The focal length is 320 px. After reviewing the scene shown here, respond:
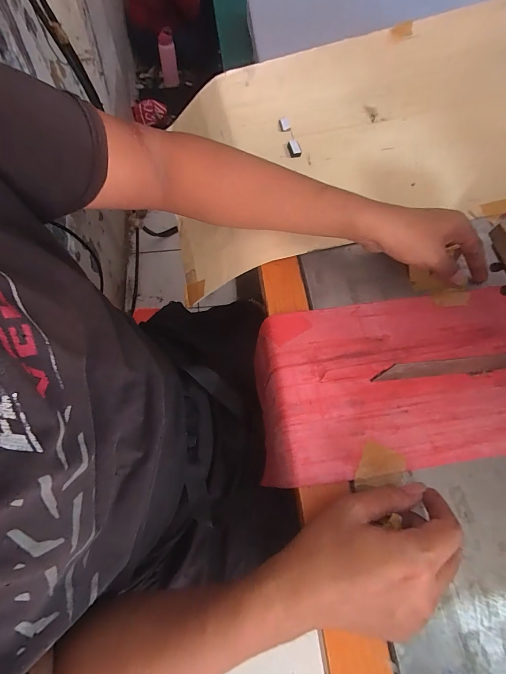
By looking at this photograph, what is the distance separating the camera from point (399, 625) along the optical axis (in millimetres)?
237

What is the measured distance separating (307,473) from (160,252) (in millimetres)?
1291

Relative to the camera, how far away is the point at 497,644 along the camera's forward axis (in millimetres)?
279

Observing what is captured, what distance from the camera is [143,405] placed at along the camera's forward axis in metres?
0.32

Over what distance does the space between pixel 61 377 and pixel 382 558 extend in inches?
10.57

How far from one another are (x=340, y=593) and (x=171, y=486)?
181 mm

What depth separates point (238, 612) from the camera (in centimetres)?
24.5

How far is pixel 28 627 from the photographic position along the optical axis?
203 mm

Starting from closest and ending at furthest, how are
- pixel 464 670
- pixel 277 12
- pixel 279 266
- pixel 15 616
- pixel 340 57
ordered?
1. pixel 15 616
2. pixel 464 670
3. pixel 279 266
4. pixel 340 57
5. pixel 277 12

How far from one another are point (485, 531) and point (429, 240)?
0.927ft

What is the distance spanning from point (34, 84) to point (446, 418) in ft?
1.57

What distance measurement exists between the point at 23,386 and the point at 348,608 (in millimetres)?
269

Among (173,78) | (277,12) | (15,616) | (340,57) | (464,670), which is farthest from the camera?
(173,78)

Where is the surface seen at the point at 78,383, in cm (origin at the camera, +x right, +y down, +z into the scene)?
(-14.6, 3.8, 25.7)

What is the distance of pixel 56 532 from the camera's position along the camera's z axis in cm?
21.0

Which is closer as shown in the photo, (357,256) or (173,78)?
(357,256)

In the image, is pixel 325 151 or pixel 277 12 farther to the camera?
pixel 277 12

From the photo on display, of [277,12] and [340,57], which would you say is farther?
[277,12]

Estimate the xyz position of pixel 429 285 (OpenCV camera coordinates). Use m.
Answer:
(0.216, -0.065, 0.417)

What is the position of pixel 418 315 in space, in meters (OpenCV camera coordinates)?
(0.193, -0.027, 0.400)

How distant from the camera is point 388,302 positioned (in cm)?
40.4

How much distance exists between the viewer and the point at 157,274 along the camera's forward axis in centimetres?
136.9

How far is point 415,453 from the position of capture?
0.33 m
